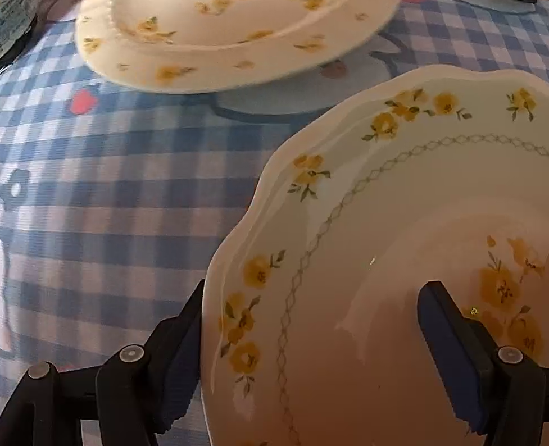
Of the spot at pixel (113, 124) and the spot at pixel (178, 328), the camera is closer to the spot at pixel (178, 328).
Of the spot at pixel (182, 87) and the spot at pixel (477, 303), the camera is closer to the spot at pixel (477, 303).
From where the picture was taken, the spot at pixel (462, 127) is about 119 millimeters away.
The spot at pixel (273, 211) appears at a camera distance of 108 millimeters.
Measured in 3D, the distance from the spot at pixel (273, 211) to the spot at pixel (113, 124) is 125 millimeters.
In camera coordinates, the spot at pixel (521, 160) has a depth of 119 millimeters.
